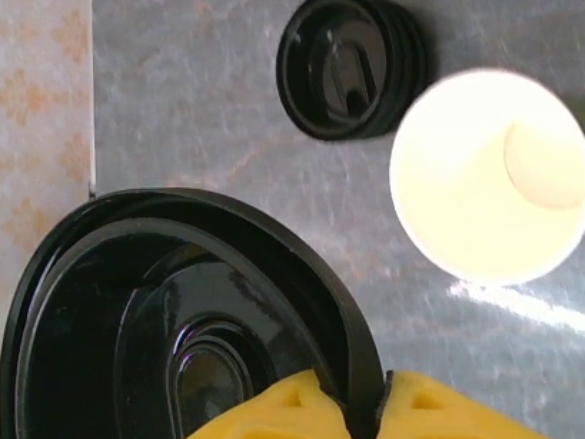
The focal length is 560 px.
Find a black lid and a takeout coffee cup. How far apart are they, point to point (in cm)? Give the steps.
Black lid: pixel (352, 55), depth ≈ 33.8 cm
Takeout coffee cup: pixel (491, 173), depth ≈ 32.3 cm
Offset in the image plane ≈ 10.8 cm
Depth offset = 33.8 - 32.3 = 1.5 cm
Distance = sqrt(offset in the image plane^2 + depth offset^2) = sqrt(10.8^2 + 1.5^2) = 10.9 cm
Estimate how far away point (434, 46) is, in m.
0.35
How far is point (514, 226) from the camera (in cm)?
29.4
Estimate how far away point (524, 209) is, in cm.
32.9
